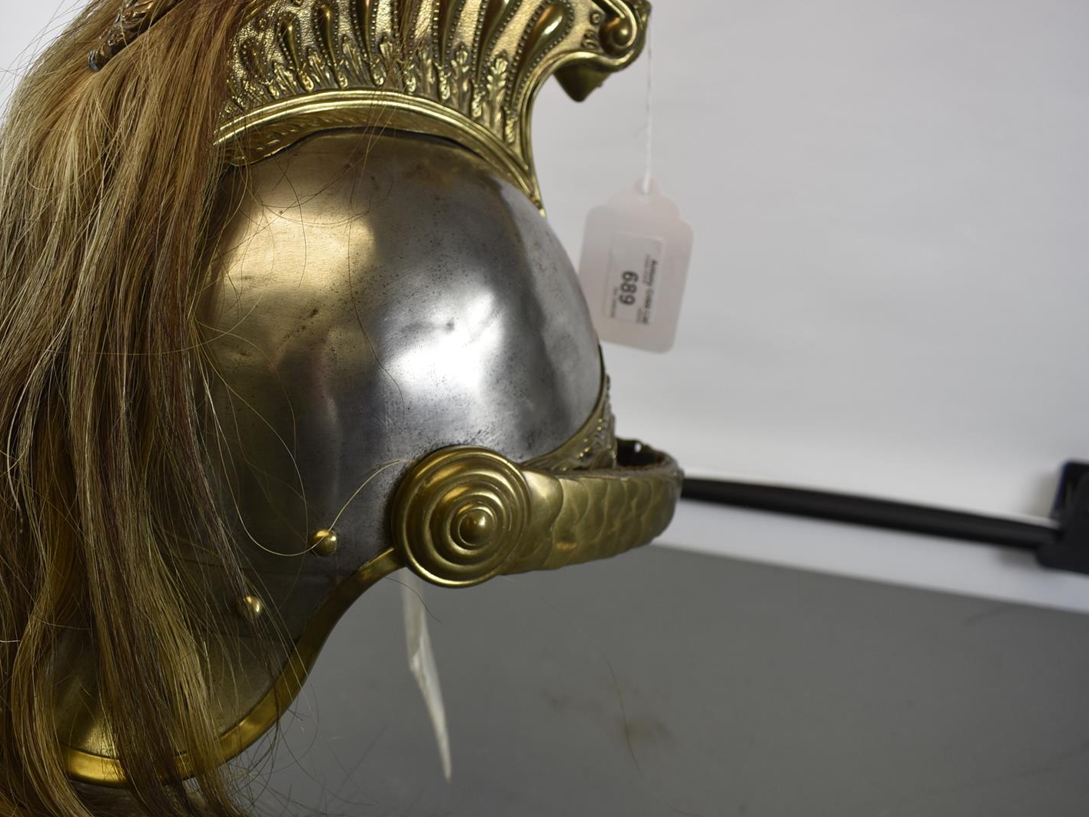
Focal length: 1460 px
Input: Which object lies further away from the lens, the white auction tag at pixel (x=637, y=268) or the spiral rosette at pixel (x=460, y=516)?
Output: white auction tag
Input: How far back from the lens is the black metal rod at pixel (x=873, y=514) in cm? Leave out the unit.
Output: 87.5
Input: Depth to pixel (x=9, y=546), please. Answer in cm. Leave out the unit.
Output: 49.6
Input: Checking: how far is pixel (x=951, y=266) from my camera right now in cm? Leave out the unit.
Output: 86.3
